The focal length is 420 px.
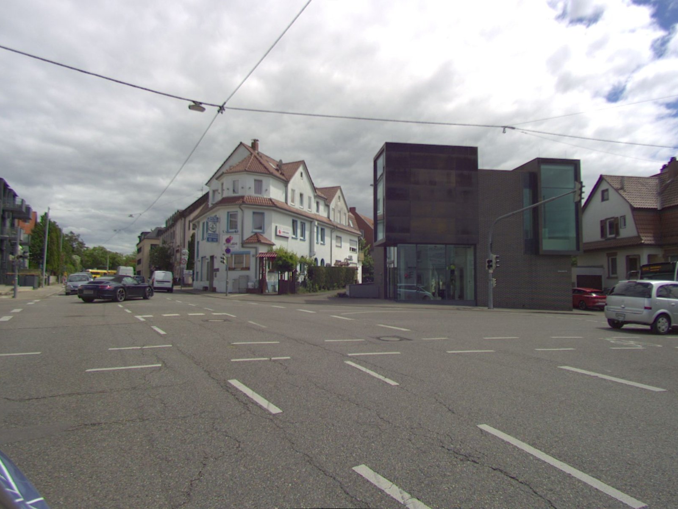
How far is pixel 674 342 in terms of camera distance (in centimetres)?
1047

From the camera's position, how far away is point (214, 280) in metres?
37.7

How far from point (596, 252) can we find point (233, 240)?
3034 cm

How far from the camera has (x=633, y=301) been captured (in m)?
12.3

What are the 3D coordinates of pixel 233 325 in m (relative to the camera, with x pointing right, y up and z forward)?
(-2.76, -1.81, 11.03)

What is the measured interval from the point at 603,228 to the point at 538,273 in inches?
436

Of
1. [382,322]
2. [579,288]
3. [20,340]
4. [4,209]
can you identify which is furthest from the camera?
[4,209]

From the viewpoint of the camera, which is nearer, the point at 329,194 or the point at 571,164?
the point at 571,164

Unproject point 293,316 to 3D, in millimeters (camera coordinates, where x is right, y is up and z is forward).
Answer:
(-1596, -2091, 14721)

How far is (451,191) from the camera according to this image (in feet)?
87.6

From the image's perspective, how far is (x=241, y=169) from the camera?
3685 centimetres

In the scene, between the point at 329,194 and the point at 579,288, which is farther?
the point at 329,194

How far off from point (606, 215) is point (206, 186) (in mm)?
35207

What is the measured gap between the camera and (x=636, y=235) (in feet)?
102

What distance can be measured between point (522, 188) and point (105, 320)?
2532cm

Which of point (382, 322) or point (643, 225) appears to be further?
point (643, 225)

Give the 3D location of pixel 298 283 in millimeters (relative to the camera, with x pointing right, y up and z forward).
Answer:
(-3240, -2283, 33765)

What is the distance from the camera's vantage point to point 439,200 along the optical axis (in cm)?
2663

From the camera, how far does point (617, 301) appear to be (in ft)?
41.5

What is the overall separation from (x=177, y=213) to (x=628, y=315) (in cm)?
6885

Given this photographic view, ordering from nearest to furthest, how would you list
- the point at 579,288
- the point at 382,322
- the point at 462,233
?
the point at 382,322, the point at 462,233, the point at 579,288

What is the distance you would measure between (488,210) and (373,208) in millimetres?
7513

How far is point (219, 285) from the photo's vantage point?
36.0 metres
